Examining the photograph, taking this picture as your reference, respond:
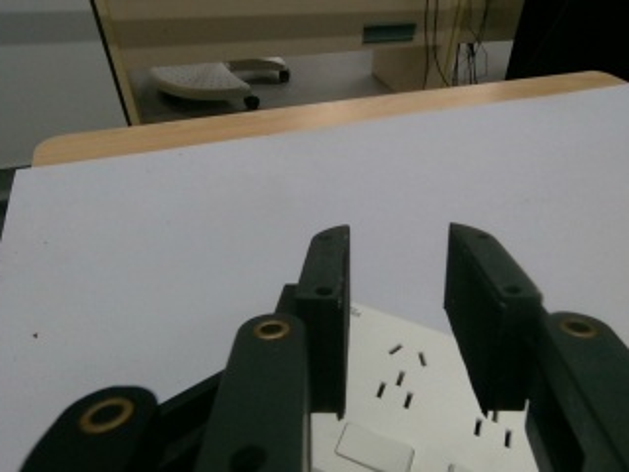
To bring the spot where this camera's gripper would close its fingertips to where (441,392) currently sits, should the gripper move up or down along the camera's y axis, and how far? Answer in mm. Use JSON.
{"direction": "down", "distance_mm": 64}

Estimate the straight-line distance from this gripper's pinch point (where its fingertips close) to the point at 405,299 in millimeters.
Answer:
156

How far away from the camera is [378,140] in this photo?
413mm

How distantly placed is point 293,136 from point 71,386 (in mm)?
278

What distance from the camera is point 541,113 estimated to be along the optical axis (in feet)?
1.575

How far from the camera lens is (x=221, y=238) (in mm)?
300

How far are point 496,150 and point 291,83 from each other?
1740 mm

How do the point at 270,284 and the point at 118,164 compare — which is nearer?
the point at 270,284

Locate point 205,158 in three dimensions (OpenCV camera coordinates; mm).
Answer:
(-93, -68, 379)

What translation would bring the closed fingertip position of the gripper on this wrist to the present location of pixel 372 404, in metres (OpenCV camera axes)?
(0.004, 0.067, 0.072)

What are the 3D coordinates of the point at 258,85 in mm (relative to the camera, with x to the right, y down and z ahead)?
(-253, -695, 1992)

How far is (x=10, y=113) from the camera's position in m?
1.291

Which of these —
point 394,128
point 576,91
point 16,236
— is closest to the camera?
point 16,236

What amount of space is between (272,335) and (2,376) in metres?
0.213

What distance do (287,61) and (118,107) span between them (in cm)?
110.2

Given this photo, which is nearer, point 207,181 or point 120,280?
point 120,280

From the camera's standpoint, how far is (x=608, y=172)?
0.382 meters

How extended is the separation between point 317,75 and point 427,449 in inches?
83.05

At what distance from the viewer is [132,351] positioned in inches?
9.11

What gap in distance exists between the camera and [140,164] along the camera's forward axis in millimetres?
369

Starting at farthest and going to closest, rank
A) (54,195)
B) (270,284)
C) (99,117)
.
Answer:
(99,117) > (54,195) > (270,284)

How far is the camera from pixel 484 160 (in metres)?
0.391

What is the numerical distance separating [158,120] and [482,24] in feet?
4.319

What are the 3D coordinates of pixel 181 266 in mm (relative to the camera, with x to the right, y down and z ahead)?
(-83, 19, 279)

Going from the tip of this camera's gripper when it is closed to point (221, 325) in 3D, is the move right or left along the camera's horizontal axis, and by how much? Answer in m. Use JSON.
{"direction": "left", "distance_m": 0.073}

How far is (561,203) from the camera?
341 millimetres

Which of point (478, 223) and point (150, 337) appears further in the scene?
point (478, 223)
